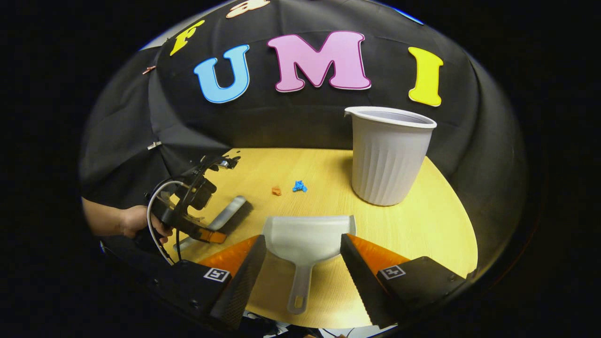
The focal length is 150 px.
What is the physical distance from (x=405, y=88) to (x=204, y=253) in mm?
829

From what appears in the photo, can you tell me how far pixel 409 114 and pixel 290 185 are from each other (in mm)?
439

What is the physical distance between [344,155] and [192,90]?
823 mm

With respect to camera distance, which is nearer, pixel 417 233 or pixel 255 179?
pixel 417 233

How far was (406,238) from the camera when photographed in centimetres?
25.2

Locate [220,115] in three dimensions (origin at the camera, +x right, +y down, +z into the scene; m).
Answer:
(-0.380, -0.305, 0.588)

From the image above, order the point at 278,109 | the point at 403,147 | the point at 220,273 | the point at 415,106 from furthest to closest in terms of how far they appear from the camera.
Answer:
1. the point at 278,109
2. the point at 415,106
3. the point at 403,147
4. the point at 220,273

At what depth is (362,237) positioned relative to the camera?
28.8cm

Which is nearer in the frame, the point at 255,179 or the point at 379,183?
the point at 379,183

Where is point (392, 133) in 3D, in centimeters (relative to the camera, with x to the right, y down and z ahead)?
(16.3, -8.0, 22.4)

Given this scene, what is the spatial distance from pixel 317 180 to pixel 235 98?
19.90 inches

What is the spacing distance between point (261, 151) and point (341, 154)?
388 millimetres

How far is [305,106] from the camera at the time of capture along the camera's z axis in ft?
1.660

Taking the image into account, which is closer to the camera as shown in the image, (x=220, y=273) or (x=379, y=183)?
(x=220, y=273)

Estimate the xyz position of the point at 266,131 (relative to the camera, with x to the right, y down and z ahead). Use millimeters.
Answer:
(-153, -210, 632)

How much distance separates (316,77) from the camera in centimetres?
40.9

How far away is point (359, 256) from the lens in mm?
96

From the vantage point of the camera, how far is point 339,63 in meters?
0.351

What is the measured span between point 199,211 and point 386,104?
30.04 inches

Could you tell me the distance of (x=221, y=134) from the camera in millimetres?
686

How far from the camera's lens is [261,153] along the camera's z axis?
716 millimetres

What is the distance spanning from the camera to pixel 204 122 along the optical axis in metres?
0.622

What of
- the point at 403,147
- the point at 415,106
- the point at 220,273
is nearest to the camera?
the point at 220,273
